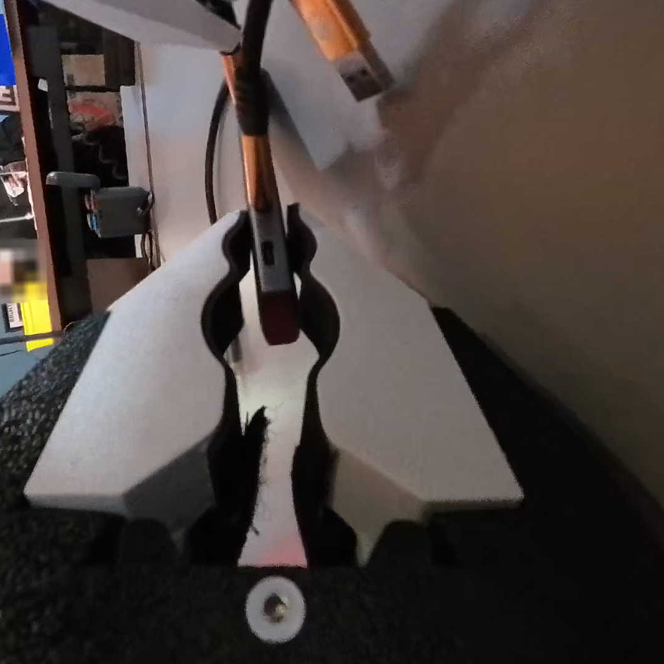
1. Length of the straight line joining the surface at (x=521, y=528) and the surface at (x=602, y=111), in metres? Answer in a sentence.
Measured in 3D, the distance from the surface at (x=521, y=528) to the surface at (x=602, y=111) is 0.061 metres.
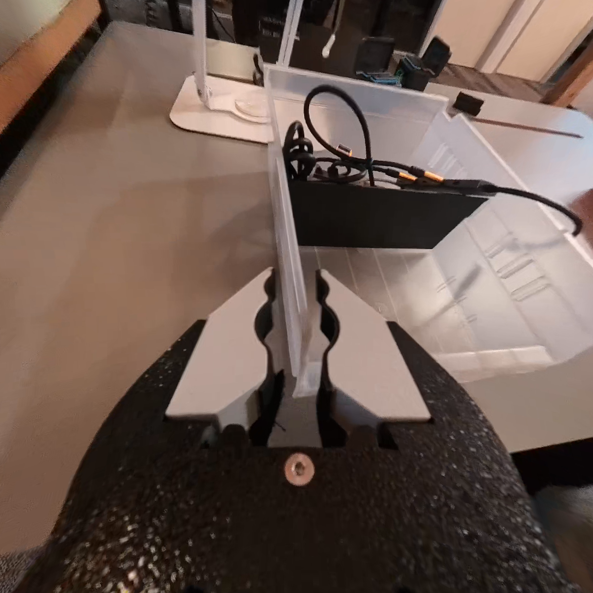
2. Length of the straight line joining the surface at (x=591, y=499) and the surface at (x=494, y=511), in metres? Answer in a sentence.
Measured in 3D, the distance from the surface at (x=591, y=499) to the surface at (x=494, y=511) is 0.387 metres.
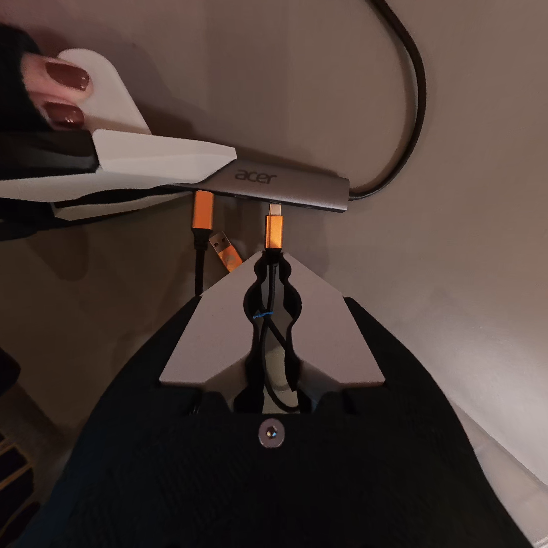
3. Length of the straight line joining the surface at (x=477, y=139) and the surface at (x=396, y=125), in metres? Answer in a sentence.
Measured in 3D, the distance from the surface at (x=477, y=139) to the surface at (x=396, y=125) is 0.053 metres.
